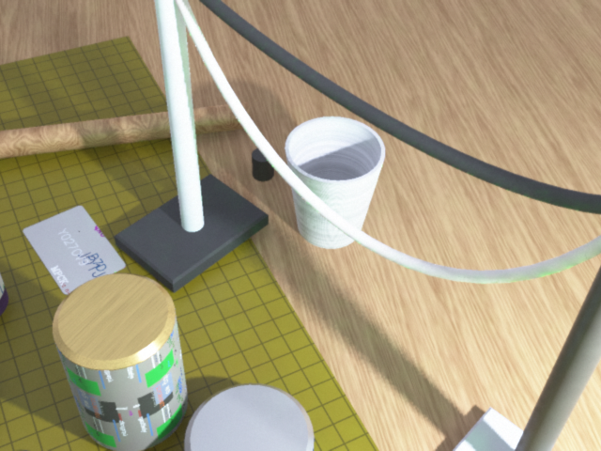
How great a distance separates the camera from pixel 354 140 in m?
0.67

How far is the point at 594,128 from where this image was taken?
0.81m

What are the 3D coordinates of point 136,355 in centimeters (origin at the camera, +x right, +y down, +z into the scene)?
(-9.7, 7.7, 47.5)

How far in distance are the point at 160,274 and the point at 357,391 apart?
18.4 cm

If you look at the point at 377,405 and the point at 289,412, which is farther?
the point at 377,405

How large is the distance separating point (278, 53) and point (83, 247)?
29.5 cm

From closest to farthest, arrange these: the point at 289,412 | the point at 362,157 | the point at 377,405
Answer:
the point at 289,412, the point at 377,405, the point at 362,157

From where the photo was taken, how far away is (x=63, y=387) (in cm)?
58.4

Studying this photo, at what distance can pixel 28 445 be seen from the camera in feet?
1.81

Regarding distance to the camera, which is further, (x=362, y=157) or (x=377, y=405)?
(x=362, y=157)

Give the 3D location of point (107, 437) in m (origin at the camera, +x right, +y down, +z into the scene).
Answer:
(-0.128, 0.141, 0.534)

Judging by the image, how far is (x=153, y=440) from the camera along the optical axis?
1.782 ft

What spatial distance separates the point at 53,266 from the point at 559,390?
1.369ft

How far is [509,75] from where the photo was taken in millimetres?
865

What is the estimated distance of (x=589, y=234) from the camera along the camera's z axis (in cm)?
70.4

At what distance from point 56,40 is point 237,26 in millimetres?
471

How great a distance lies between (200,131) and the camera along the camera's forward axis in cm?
76.7

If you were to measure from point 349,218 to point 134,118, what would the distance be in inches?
9.46

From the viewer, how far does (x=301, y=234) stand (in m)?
0.69

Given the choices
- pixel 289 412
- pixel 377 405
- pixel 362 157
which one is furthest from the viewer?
pixel 362 157

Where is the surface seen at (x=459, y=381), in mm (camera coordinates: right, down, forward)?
(121, 118, 596)

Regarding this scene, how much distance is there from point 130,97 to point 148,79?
0.03m
